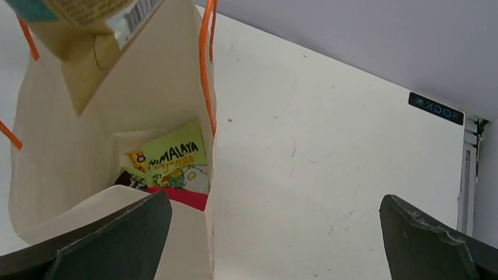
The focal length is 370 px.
- the beige bag located at (158, 89) side relative to gripper (left/right): Left.
- axial distance tip to the green packet located at (179, 150): 224 mm.
- lateral correction for the green packet located at (179, 150): Left.
- the beige bag located at (158, 89) ahead of fingertips along the tool axis: 239 mm.
